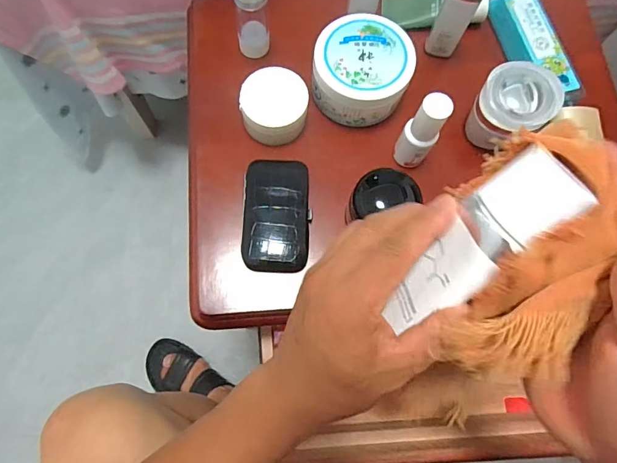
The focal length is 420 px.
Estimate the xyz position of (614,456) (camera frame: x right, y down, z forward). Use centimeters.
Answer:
(14.5, 10.7, 21.7)

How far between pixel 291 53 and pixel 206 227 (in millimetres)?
223

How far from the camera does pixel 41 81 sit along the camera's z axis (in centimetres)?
67.0

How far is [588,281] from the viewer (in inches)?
8.43

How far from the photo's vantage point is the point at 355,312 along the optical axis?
0.776ft

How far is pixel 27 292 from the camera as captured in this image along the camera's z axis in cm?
87.6

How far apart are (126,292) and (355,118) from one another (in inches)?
25.69

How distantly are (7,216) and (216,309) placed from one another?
851mm

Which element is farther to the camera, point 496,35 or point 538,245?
point 496,35

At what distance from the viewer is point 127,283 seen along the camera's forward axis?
2.820ft

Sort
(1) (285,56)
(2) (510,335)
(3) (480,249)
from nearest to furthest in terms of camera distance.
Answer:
(2) (510,335) < (3) (480,249) < (1) (285,56)

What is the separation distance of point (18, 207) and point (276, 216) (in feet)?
2.83

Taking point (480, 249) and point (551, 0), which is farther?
point (551, 0)

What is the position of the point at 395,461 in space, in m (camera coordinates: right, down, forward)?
(0.085, 0.229, 0.438)

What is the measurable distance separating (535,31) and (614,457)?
39.5cm

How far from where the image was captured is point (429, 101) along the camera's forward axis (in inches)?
13.94

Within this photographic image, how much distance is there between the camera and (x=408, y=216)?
260 mm

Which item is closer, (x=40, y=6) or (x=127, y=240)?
(x=40, y=6)

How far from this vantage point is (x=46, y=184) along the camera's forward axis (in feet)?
3.14

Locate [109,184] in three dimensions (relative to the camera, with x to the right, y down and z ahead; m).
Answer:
(-0.456, -0.108, 0.930)

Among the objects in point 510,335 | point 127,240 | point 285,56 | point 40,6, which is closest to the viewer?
point 510,335

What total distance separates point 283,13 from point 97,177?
2.165 feet

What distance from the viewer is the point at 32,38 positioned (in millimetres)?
578
